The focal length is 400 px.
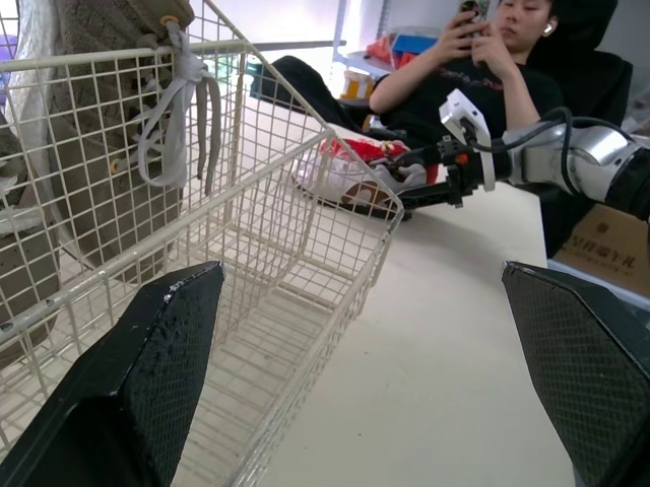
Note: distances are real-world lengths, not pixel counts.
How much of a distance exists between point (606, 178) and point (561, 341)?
39.5 cm

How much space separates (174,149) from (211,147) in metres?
0.03

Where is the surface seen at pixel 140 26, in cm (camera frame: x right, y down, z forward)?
(-8.8, -10.1, 18.7)

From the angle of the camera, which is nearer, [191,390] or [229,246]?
[191,390]

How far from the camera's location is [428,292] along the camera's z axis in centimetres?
38.9

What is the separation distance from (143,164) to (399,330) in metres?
0.23

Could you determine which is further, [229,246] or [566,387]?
[229,246]

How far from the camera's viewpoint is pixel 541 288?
0.08 m

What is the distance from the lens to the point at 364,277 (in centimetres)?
25.3

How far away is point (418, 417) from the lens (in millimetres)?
273

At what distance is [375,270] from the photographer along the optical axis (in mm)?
320

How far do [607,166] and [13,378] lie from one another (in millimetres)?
508

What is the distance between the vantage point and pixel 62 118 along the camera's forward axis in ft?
0.65

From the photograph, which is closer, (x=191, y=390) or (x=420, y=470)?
(x=191, y=390)

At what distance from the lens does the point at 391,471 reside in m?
0.24

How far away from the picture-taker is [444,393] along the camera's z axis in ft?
0.97

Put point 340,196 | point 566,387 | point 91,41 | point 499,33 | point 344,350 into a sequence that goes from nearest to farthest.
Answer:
point 566,387
point 91,41
point 344,350
point 340,196
point 499,33

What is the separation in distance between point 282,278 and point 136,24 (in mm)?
228

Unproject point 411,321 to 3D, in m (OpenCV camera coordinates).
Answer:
(0.074, 0.070, 0.351)

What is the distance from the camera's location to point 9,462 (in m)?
0.05

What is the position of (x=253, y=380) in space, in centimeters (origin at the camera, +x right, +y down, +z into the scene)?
(-5.0, 9.5, 27.0)

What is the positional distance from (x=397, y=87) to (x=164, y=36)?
112.5 centimetres

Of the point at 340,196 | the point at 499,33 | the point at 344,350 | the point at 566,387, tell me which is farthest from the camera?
the point at 499,33
